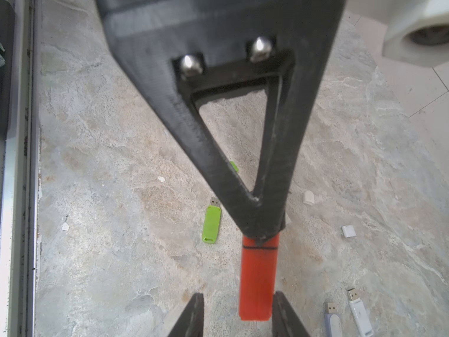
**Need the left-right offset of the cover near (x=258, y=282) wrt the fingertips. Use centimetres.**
0.9 cm to the right.

